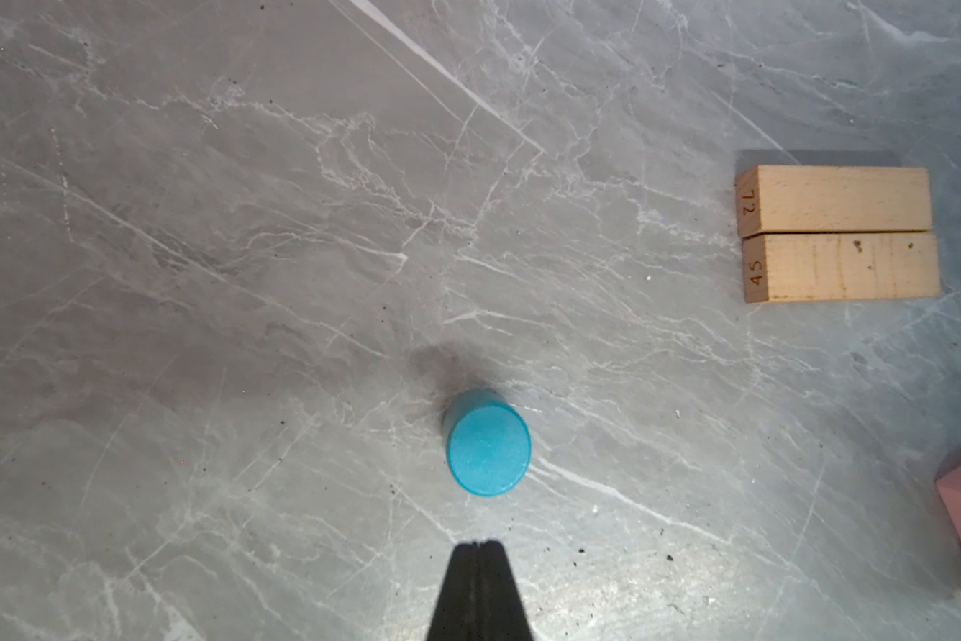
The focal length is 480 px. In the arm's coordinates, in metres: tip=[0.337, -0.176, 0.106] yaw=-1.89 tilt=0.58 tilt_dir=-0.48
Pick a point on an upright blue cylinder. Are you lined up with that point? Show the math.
Upright blue cylinder: pixel (488, 443)
Going straight down, the gripper lands at: (453, 483)
Gap right in the picture ≈ 0.011 m
Gap up in the picture ≈ 0.012 m
Picture right, in the arm's axes = (cos(yaw), sin(yaw)) = (cos(-1.89), sin(-1.89)) = (-0.314, -0.949)
Picture up, in the arm's axes = (-sin(yaw), cos(yaw)) = (0.949, -0.314)
Move = gap right × picture right + gap up × picture up = 0.011 × (-0.314, -0.949) + 0.012 × (0.949, -0.314) = (0.008, -0.014) m
Goal = tip + move = (0.337, -0.176) + (0.008, -0.014) = (0.345, -0.190) m
Distance to move = √(0.008² + (-0.014)²) = 0.016 m
Lined up (within 0.02 m)? 0.016 < 0.02, so yes
